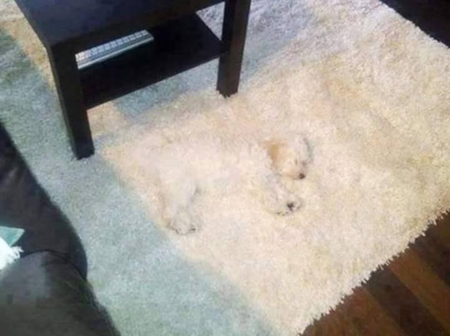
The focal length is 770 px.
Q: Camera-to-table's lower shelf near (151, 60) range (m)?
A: 2.43 m.
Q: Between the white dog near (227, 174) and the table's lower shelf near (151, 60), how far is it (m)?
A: 0.43 m.
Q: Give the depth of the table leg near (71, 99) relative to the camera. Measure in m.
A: 2.23 m.
